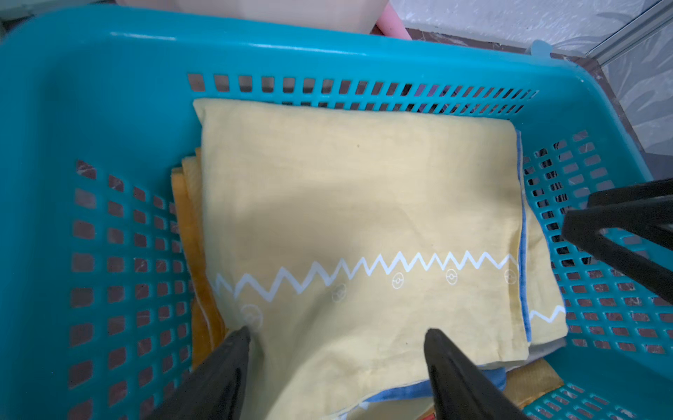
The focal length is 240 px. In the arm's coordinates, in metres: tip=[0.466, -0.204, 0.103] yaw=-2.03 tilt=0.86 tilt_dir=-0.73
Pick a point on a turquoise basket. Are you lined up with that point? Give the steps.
Turquoise basket: pixel (106, 72)
Going straight down, the gripper lands at: (312, 329)
Error right in the image ≈ -0.098 m
Error up in the image ≈ 0.093 m
Image right, in the arm's axes = (cos(yaw), sin(yaw)) = (cos(-2.03), sin(-2.03)) = (-0.443, -0.896)
Image up, in the arm's axes = (-sin(yaw), cos(yaw)) = (0.896, -0.443)
Move = error right × image right + error up × image up = -0.098 × (-0.443, -0.896) + 0.093 × (0.896, -0.443) = (0.127, 0.047) m
New position = tip + move = (0.466, -0.204) + (0.127, 0.047) = (0.593, -0.157) m
Distance to move = √(0.127² + 0.047²) = 0.135 m
Lined up (within 0.02 m)? 0.135 ≥ 0.02, so no
